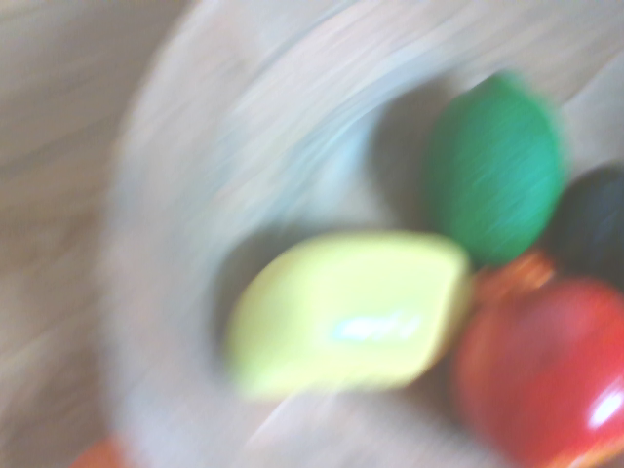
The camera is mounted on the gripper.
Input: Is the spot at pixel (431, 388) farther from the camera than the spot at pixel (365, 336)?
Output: Yes.
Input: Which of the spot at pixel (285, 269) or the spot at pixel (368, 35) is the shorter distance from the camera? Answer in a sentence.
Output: Of the spot at pixel (285, 269) and the spot at pixel (368, 35), the lower depth value goes to the spot at pixel (285, 269).
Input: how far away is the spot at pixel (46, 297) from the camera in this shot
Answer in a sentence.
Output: The spot at pixel (46, 297) lies at roughly 0.317 m from the camera.
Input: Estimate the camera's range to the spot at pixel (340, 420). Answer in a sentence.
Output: The spot at pixel (340, 420) lies at roughly 0.278 m from the camera.
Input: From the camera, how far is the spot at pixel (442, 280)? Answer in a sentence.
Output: From the lens, the spot at pixel (442, 280) is about 0.246 m away.
